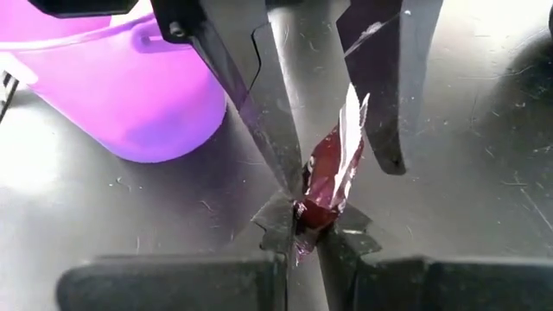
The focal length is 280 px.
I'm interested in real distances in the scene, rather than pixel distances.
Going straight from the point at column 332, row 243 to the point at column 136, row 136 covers 164 millimetres.
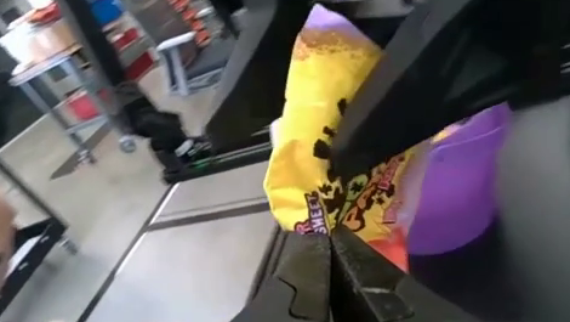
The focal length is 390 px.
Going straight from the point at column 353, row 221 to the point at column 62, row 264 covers 2897 millimetres.
